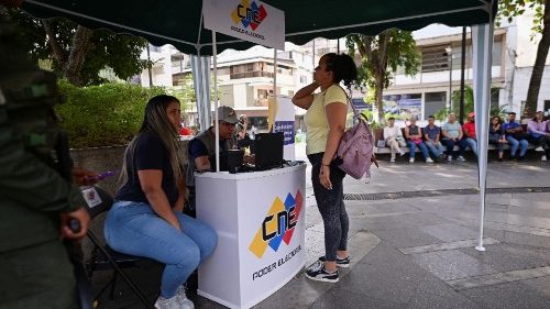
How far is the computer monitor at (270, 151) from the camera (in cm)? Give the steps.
Opposite edges: (268, 132), (268, 169)
True span ≈ 29.8 cm
Apparent span = 169 - 132 = 37 px
Focal length ≈ 380 px
Depth = focal length * true span / apparent span = 380 * 29.8 / 37 = 306.1 cm
